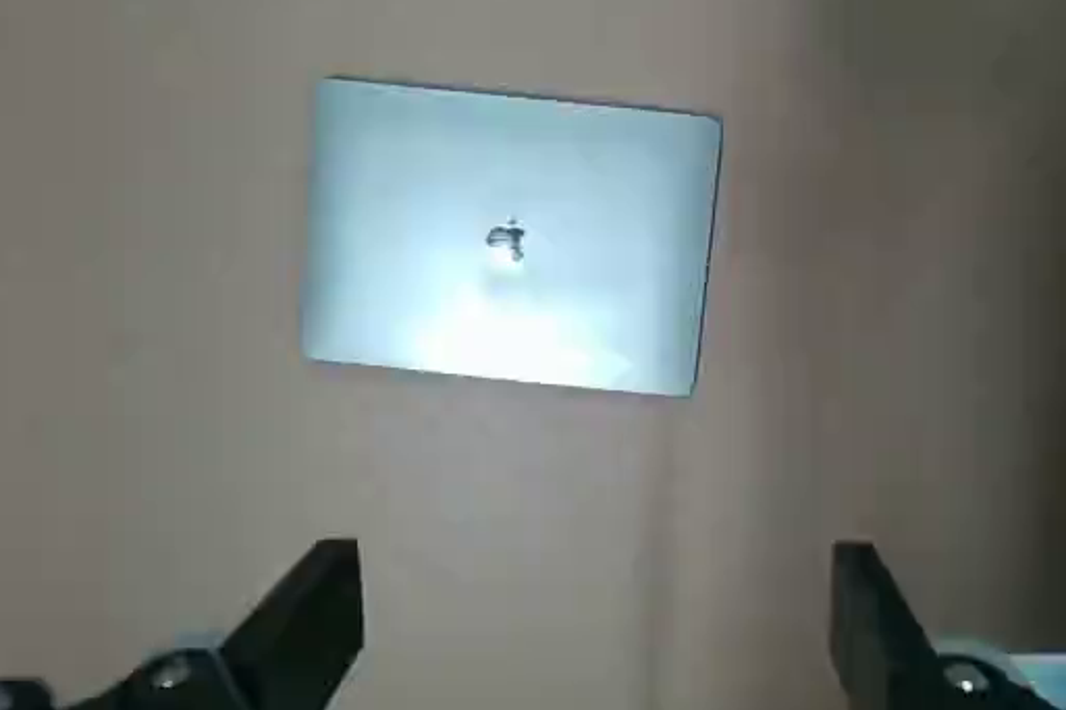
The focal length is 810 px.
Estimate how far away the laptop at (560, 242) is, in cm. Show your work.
Real size ≈ 30.3 cm
Opposite edges: (310, 216), (707, 258)
Size in the image = √((707 − 310)² + (258 − 216)²) = 399 px
Distance = focal length × real size ÷ size in the image = 810 × 30.3 ÷ 399 = 61.5 cm
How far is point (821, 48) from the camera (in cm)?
60.0
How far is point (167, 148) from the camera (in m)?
0.61
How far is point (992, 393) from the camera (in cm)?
62.4
